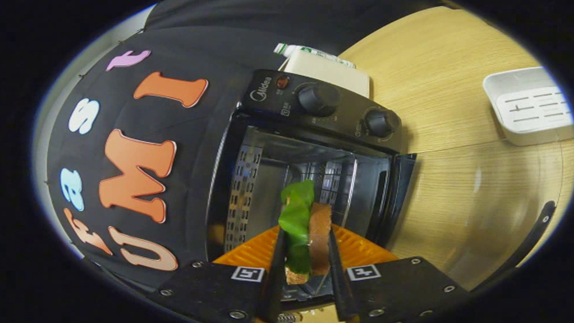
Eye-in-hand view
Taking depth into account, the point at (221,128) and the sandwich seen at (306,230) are 22 inches apart.
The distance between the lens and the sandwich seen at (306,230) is 5 inches.
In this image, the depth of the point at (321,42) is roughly 27 inches.
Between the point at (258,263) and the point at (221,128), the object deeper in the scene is the point at (221,128).
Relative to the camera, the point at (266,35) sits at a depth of 24 inches.
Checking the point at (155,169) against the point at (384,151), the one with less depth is the point at (384,151).
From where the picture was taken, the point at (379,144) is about 7 inches away.
